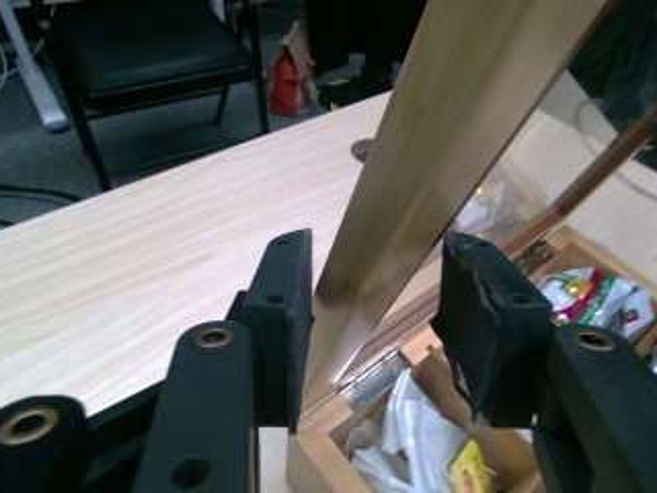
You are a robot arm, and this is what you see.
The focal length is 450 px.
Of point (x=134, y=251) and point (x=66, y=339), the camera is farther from point (x=134, y=251).
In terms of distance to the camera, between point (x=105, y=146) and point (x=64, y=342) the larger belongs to point (x=105, y=146).
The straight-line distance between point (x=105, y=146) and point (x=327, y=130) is 1.191 m.
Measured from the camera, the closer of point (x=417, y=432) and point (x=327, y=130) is point (x=417, y=432).
